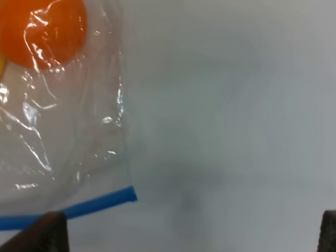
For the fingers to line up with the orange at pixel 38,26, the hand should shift 11 cm left.
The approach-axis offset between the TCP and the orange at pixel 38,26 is 21 cm.
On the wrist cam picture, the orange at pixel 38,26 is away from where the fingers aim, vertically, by 5 cm up.
